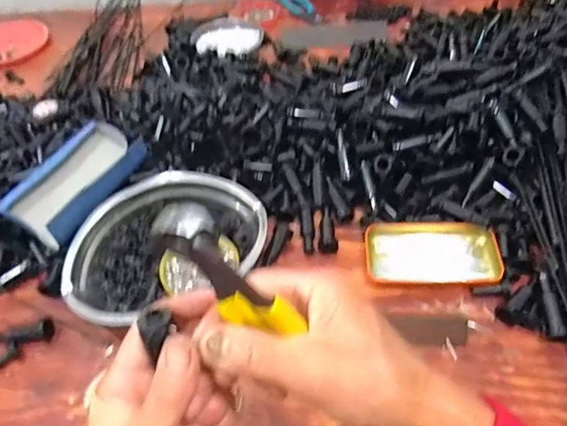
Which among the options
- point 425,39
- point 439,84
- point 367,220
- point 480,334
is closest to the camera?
point 480,334

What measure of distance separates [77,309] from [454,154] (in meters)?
0.477

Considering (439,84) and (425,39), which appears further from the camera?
(425,39)

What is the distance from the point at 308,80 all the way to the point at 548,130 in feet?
1.187

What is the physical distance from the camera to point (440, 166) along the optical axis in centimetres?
61.7

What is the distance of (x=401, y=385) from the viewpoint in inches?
9.08

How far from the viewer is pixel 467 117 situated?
62.9cm

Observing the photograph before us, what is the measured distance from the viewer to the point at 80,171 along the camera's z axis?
64.6cm

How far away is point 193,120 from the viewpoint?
0.667 m

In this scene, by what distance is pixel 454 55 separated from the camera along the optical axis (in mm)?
780

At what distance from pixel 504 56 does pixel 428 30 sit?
0.727 feet

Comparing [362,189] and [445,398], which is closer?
[445,398]

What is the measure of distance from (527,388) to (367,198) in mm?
267

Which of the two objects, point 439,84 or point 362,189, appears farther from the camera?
point 439,84

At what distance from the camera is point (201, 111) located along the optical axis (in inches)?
26.85

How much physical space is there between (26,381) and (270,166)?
0.365 m

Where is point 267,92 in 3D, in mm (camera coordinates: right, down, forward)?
(-24, -184, 737)

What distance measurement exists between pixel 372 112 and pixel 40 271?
18.03 inches

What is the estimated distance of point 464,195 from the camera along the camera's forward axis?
602 mm

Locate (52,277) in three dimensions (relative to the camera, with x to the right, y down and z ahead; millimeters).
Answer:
(-266, 74, 574)

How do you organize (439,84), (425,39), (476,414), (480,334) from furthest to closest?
(425,39) > (439,84) > (480,334) > (476,414)

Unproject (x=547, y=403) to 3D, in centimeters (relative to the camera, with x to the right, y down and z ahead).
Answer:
(24.0, 17.3, 44.6)

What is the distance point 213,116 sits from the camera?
668mm
